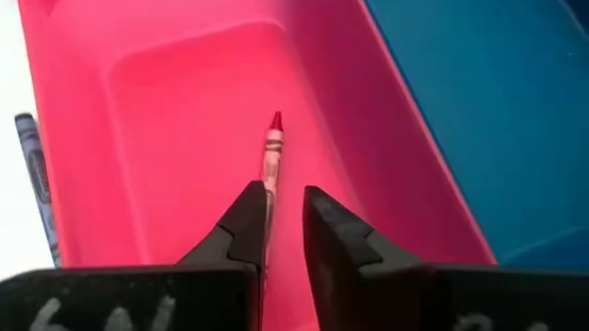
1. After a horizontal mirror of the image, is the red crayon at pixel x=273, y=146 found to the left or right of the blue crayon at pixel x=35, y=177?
left
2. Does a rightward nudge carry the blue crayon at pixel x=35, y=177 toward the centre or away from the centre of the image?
toward the centre
